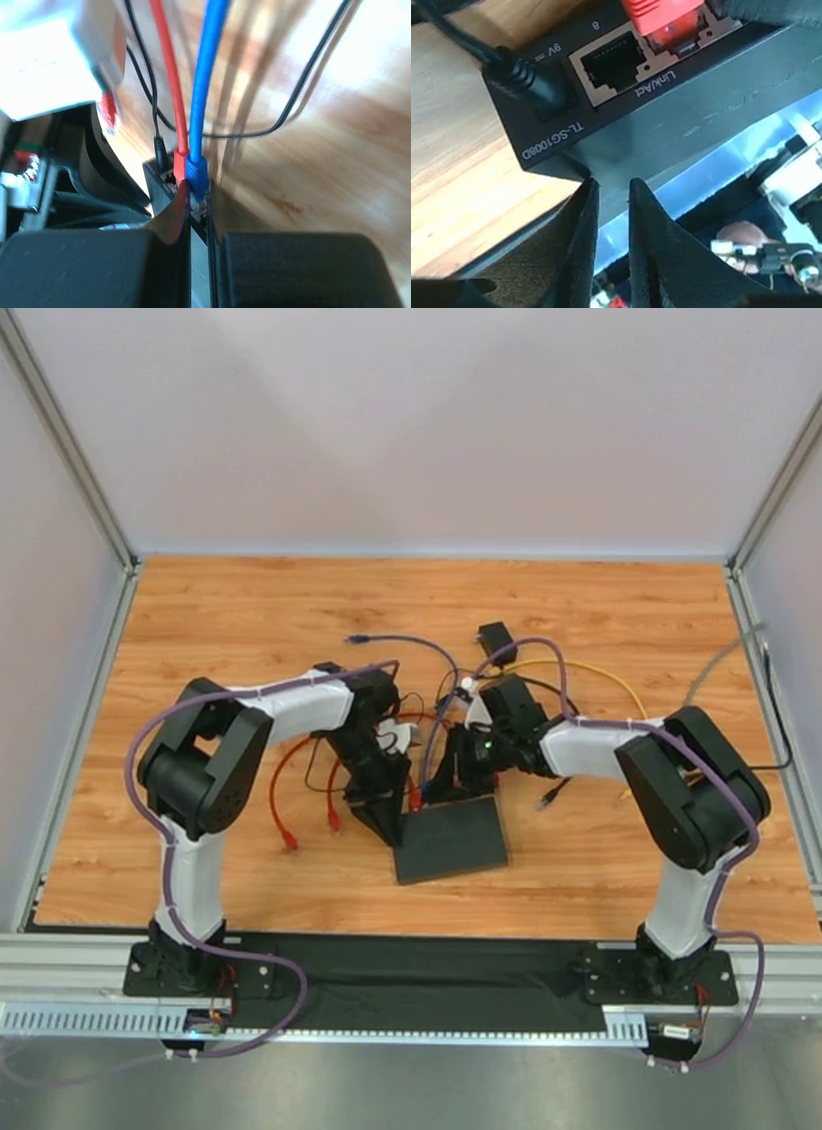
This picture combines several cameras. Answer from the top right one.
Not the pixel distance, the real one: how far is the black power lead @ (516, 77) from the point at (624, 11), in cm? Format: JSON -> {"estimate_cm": 3.1}
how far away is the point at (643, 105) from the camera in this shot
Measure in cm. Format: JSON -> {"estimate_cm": 10.3}
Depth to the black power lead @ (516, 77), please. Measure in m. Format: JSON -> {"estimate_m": 0.088}
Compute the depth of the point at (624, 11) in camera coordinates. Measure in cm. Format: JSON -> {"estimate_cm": 10.5}
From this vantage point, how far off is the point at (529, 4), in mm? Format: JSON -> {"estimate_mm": 99}
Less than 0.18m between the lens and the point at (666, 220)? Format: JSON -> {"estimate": true}
